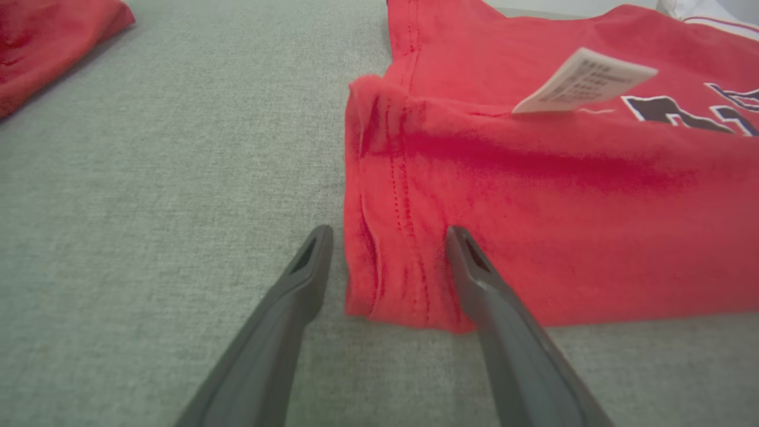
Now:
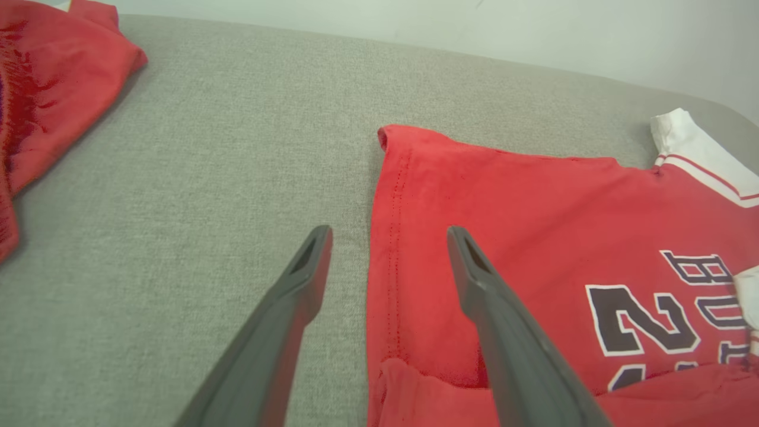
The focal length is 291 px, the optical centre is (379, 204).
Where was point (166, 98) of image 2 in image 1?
[145, 50]
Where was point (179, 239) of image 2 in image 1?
[114, 191]
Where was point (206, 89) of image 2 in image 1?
[192, 39]
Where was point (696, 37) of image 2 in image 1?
out of view
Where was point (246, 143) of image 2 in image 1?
[225, 83]
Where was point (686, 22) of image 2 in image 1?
out of view
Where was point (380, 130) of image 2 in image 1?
moved
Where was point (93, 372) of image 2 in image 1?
out of view
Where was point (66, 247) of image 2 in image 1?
out of view
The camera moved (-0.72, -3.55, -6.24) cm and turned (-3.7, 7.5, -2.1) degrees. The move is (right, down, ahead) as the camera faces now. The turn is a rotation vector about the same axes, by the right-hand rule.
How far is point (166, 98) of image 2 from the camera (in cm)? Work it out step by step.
Match in image 1: (145, 50)
Lens distortion: too large to triangulate
Estimated depth ≈ 21.5 cm
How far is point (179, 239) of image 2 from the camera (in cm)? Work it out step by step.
Match in image 1: (114, 191)
Lens distortion: too large to triangulate
Estimated depth ≈ 15.8 cm
